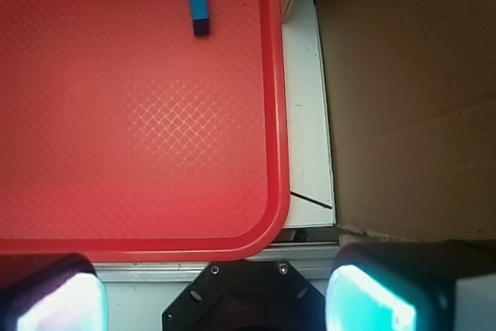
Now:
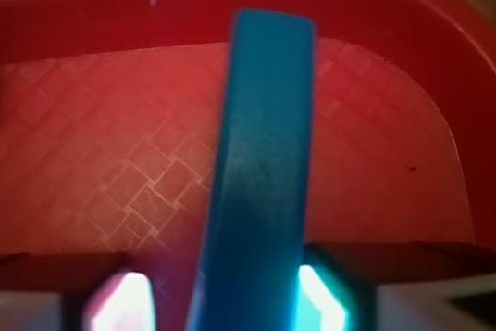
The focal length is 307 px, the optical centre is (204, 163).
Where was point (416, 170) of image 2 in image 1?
[245, 5]
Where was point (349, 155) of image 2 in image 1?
[227, 0]
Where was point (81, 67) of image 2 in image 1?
out of view
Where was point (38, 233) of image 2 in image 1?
[149, 13]
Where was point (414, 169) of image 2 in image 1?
[244, 4]
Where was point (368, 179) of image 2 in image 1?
[231, 6]
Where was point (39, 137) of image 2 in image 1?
out of view
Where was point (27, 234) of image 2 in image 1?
[146, 13]
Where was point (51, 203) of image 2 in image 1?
[152, 7]
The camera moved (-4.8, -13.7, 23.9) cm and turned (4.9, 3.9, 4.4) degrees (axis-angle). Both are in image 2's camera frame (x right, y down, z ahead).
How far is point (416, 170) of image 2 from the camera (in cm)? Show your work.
Same point in image 1: (245, 5)
Lens distortion: too large to triangulate
Depth by eye ≈ 7.8 cm
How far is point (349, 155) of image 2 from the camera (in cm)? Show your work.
Same point in image 1: (227, 0)
Lens distortion: small
Without the rotation = (227, 0) rotated by (-4.9, -3.9, -4.4) degrees = (195, 32)
Parallax in x = 195 - 349 = -154 px
Pixels from centre = 195 - 204 = -9 px
Depth = (focal length * move right - pixels from centre * move ahead) / parallax = (307 * (-4.8) - (-9) * 23.9) / (-154) = (-1473.6 - (-215.1)) / (-154) = -1258.5 / (-154) = 8.2 cm
